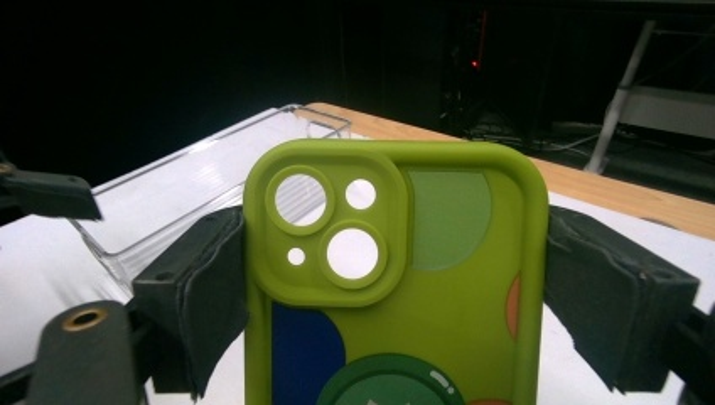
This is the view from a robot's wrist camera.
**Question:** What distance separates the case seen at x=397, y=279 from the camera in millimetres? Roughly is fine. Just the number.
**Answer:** 87

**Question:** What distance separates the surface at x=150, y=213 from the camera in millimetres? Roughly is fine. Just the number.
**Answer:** 361

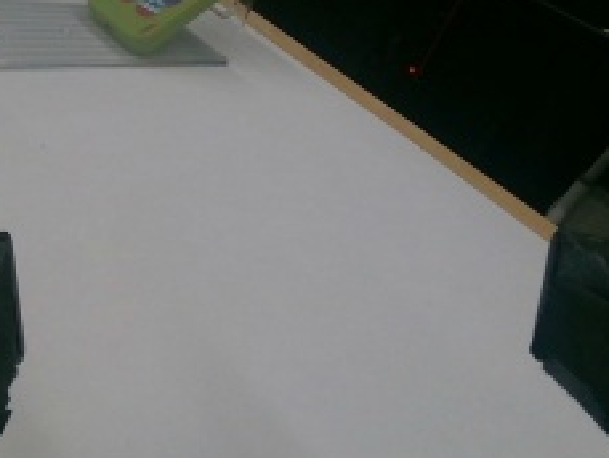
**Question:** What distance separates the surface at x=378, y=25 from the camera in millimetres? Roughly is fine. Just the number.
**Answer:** 1629

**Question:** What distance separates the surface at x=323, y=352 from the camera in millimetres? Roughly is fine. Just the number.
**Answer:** 255

